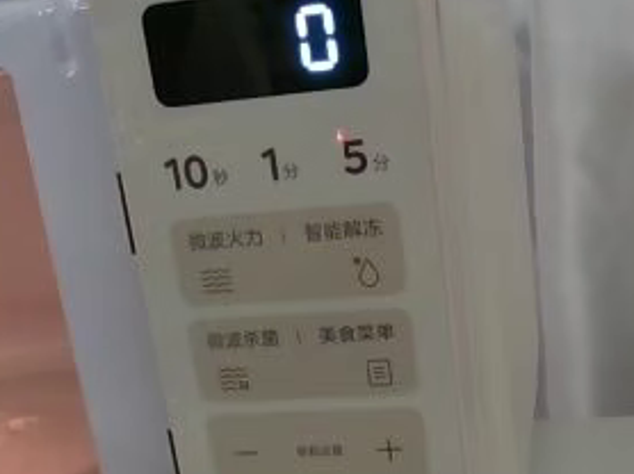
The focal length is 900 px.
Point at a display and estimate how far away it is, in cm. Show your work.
Position in the image: (283, 39)
Endpoints: (148, 56), (364, 31)
Apparent span = sqrt((364 - 148)^2 + (56 - 31)^2) = 217 px
True span ≈ 5.2 cm
Distance = focal length * true span / apparent span = 900 * 5.2 / 217 = 21.6 cm
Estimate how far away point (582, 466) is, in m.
0.453
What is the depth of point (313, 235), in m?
0.218
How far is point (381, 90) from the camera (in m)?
0.205
